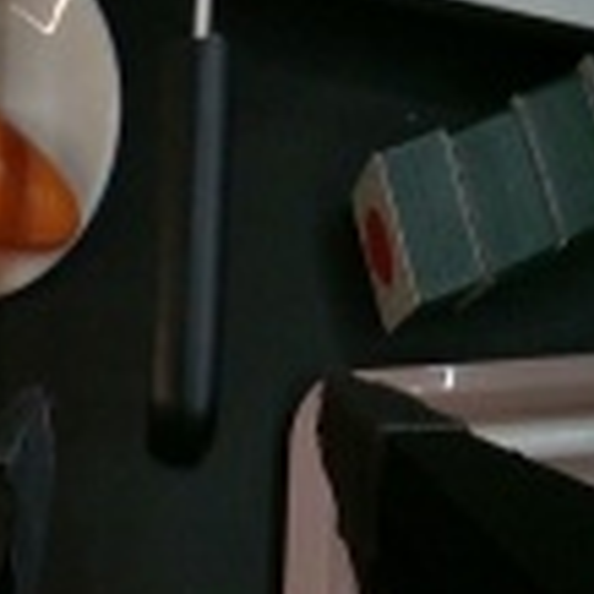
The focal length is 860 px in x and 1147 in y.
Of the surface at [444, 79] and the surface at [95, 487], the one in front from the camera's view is the surface at [95, 487].
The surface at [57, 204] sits 29 cm from the camera.
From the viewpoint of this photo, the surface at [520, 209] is 30 cm away.
